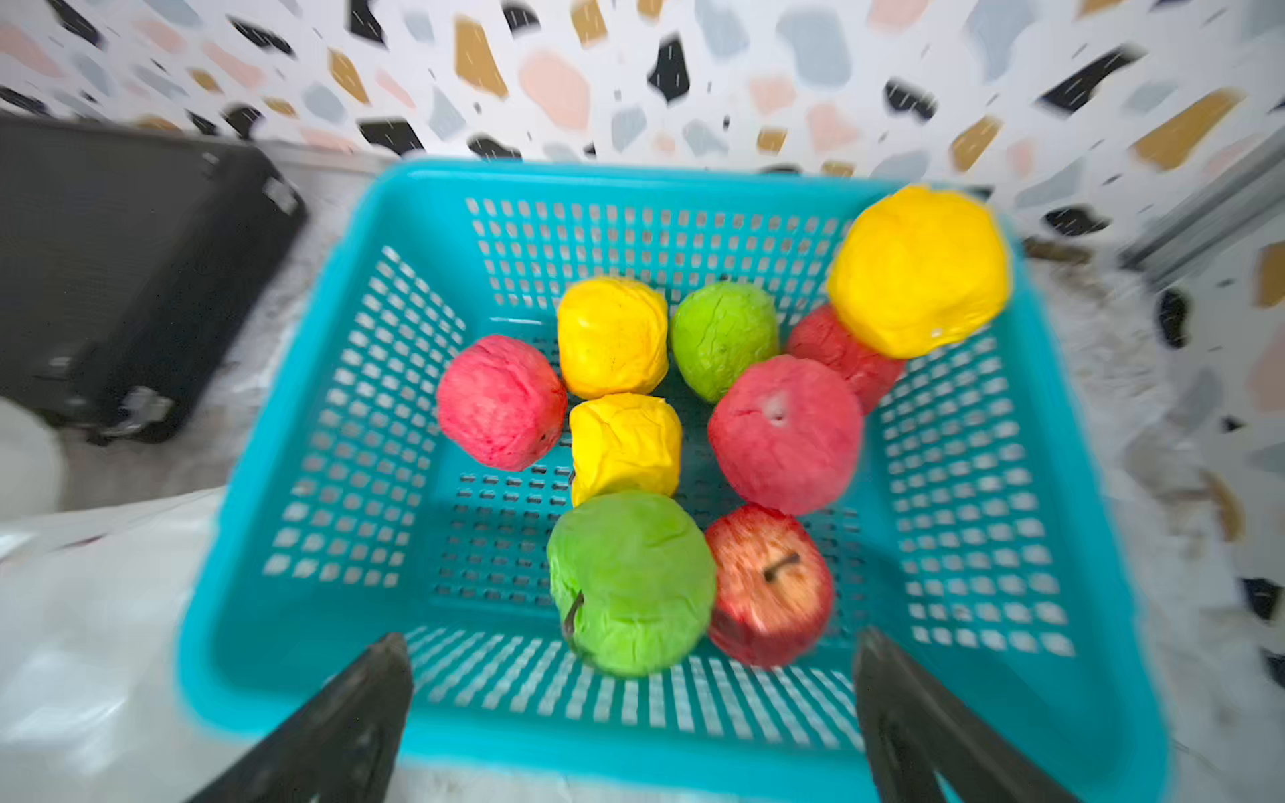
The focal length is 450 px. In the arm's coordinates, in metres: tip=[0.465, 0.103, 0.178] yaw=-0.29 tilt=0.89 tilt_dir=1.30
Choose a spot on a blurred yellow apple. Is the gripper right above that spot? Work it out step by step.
Blurred yellow apple: pixel (918, 272)
Going straight down, the gripper lands at: (642, 639)
Error right in the image ~ 0.128 m
Error up in the image ~ 0.142 m
Image right, in the arm's axes = (cos(yaw), sin(yaw)) = (cos(-0.29), sin(-0.29)) = (0.958, -0.286)
Image up, in the arm's axes = (-sin(yaw), cos(yaw)) = (0.286, 0.958)
Move = error right * image right + error up * image up = 0.128 * (0.958, -0.286) + 0.142 * (0.286, 0.958) = (0.163, 0.099) m
Goal = tip + move = (0.465, 0.103) + (0.163, 0.099) = (0.628, 0.202) m
Length of the move = sqrt(0.163**2 + 0.099**2) = 0.191 m
Lined up (within 0.02 m)? 0.191 >= 0.02, so no
